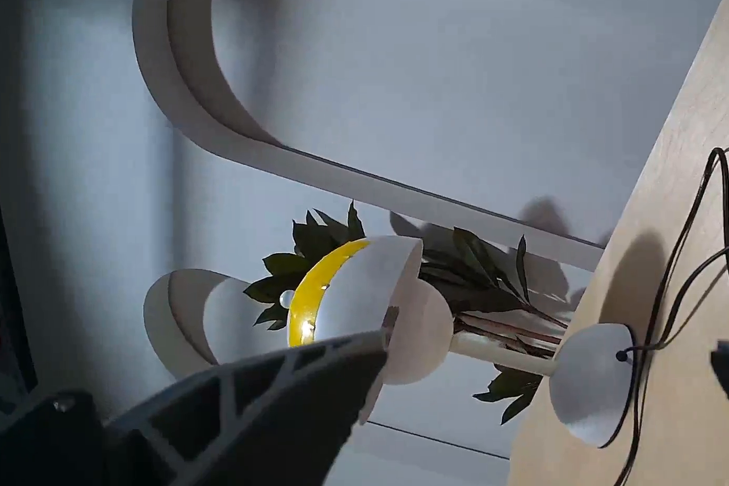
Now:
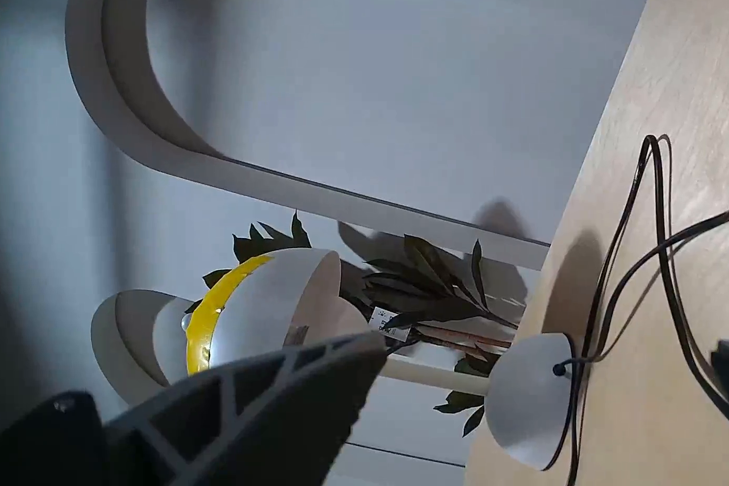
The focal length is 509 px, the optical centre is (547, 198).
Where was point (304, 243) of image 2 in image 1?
[363, 231]
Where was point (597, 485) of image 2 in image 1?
[659, 458]
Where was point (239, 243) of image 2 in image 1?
[297, 228]
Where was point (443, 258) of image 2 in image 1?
[489, 252]
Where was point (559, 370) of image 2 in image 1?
[622, 357]
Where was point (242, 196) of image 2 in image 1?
[301, 184]
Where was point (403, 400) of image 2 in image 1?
[450, 384]
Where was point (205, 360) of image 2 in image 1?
[310, 333]
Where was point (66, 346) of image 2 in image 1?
[118, 322]
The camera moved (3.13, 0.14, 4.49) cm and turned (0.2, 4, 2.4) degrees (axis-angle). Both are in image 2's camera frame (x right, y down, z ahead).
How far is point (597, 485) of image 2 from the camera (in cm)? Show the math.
In image 1: (659, 458)
Lens distortion: too large to triangulate
Depth by eye ≈ 31.2 cm
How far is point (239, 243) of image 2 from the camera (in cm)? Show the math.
In image 1: (297, 228)
Lens distortion: too large to triangulate
Depth by eye ≈ 134.6 cm
